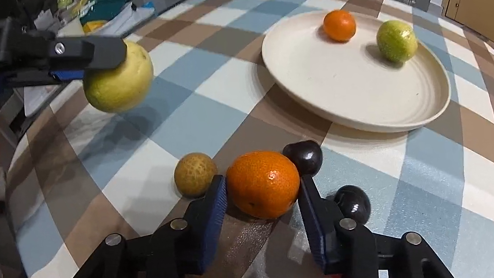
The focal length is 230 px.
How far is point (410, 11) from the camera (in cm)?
34.3
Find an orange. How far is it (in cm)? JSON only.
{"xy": [262, 185], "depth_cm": 10.6}
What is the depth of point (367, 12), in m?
0.324
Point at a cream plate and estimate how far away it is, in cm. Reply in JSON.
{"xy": [343, 100], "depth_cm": 18.8}
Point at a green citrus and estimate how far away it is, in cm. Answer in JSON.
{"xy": [397, 41], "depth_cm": 19.0}
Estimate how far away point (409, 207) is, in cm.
12.5
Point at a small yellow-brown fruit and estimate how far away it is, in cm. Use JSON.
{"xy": [195, 174], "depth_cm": 13.0}
